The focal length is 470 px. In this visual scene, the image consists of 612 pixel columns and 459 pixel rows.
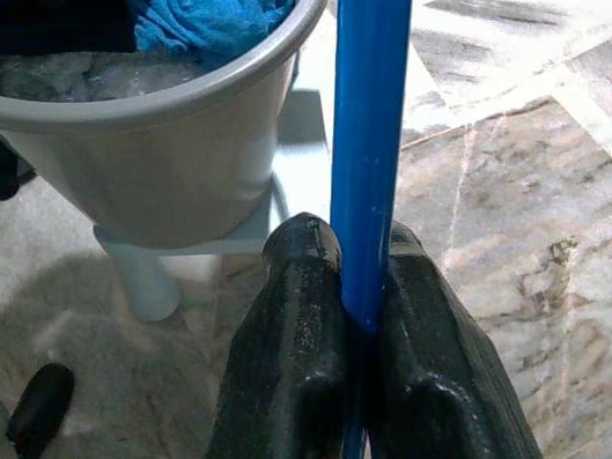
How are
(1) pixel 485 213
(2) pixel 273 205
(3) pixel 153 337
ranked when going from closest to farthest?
(2) pixel 273 205
(3) pixel 153 337
(1) pixel 485 213

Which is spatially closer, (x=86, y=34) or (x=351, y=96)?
(x=351, y=96)

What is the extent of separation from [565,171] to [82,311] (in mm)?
942

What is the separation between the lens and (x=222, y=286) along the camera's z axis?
2.641 feet

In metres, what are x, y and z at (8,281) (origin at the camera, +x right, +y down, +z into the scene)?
(-0.499, 0.087, 0.782)

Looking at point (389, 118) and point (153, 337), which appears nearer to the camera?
point (389, 118)

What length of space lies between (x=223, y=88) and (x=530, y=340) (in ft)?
2.439

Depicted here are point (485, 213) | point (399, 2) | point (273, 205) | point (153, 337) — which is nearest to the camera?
point (399, 2)

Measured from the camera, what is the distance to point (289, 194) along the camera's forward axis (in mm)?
588

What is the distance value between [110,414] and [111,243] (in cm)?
32.0

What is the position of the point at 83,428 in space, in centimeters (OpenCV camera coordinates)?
(-33.4, 29.8, 70.8)

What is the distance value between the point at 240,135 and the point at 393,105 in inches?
12.29

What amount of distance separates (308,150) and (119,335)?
43.4 cm

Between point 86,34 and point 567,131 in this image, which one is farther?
point 567,131

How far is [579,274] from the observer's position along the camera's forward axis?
0.868 m

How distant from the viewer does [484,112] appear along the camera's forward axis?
999 mm

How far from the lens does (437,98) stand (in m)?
1.005

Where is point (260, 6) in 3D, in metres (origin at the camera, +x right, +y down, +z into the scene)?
(-0.037, -0.180, 0.374)

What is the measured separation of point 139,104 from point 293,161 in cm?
36.2

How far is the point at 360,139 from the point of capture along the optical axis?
0.065 meters

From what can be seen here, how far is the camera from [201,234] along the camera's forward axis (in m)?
0.511

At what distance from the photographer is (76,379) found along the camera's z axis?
732 millimetres

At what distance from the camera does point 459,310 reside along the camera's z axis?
0.069 metres
